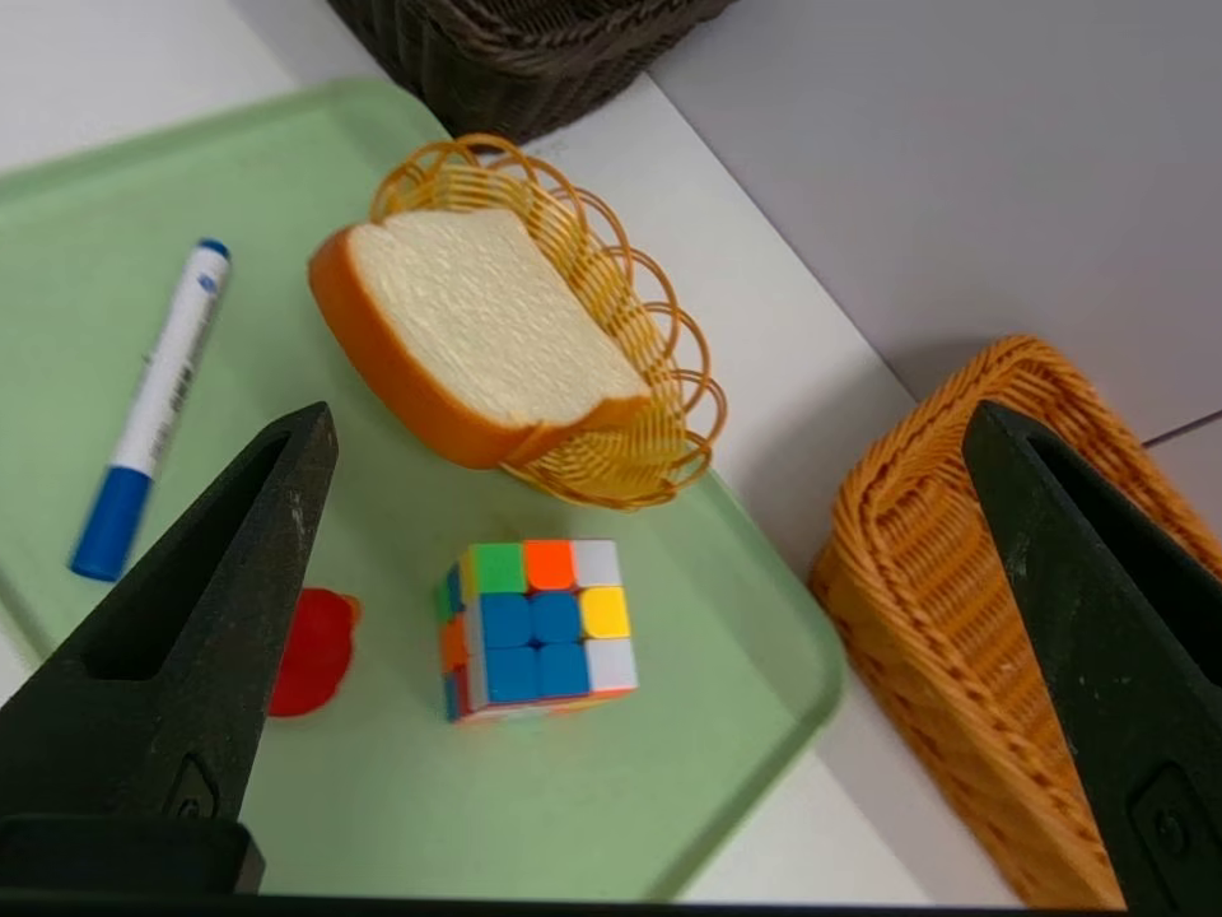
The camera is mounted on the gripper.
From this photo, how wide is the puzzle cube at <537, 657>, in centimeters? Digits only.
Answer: 7.1
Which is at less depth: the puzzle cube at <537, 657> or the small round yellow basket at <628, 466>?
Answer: puzzle cube
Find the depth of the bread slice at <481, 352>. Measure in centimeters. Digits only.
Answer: 28.6
